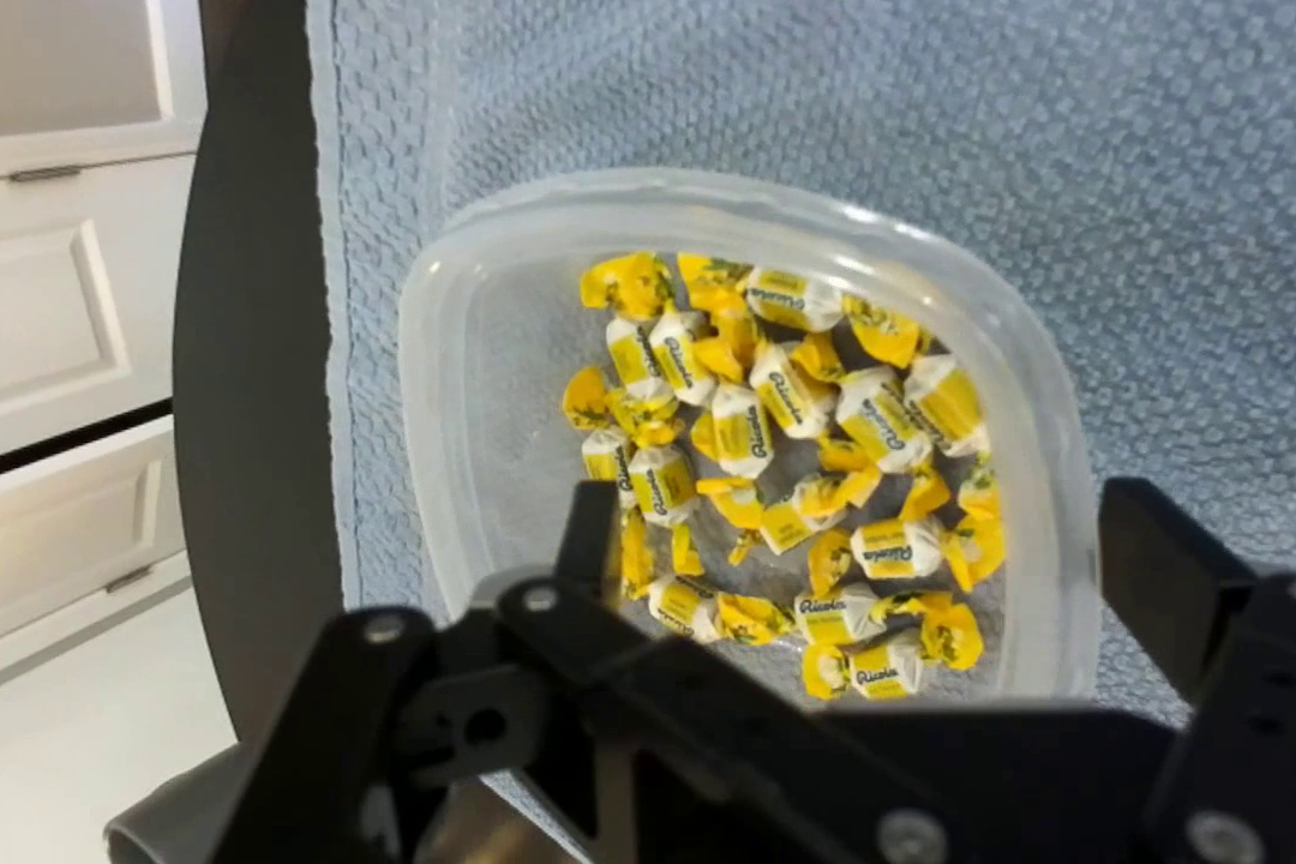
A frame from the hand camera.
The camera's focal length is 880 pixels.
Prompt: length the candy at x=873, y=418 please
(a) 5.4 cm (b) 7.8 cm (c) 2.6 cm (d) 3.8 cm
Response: (c)

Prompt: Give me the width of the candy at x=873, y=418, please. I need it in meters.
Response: 0.014 m

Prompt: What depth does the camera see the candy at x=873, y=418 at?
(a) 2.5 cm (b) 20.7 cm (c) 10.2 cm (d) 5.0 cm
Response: (b)

